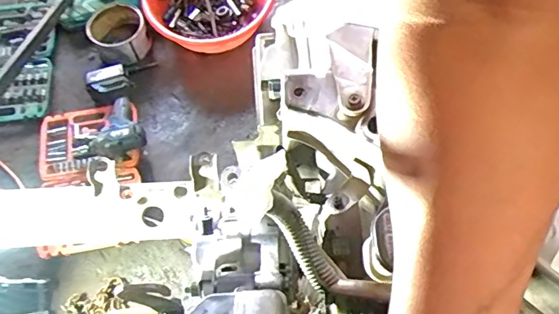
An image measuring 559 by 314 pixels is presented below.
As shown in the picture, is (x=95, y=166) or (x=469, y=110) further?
(x=95, y=166)

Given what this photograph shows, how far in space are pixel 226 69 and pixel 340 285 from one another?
3.393 ft

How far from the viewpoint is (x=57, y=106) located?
136.6cm

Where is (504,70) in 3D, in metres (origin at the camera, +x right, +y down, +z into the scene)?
(0.118, -0.045, 0.268)

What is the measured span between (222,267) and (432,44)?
37.8cm

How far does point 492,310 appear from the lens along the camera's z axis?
29.1cm

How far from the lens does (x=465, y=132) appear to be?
0.276m

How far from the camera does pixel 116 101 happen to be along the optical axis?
1298mm

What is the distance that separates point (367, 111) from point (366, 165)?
0.045 meters

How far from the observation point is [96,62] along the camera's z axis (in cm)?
137.5

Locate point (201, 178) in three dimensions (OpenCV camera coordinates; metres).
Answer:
(-0.141, 0.039, 0.926)

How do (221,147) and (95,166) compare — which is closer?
(95,166)

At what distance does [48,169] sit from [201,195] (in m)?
0.519

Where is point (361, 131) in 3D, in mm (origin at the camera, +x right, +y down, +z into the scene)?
(67, -21, 413)

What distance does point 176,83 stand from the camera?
139.3 centimetres

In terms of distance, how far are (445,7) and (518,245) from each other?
0.455 ft

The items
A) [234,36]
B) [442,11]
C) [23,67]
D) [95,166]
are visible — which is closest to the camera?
[442,11]

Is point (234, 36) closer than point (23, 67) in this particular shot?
No

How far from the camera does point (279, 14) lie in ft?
2.111

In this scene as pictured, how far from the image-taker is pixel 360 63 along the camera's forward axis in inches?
17.58

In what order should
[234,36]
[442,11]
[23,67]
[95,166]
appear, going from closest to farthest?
[442,11] < [95,166] < [23,67] < [234,36]

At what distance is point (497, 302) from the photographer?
0.290 m

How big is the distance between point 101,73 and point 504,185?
119.0 cm
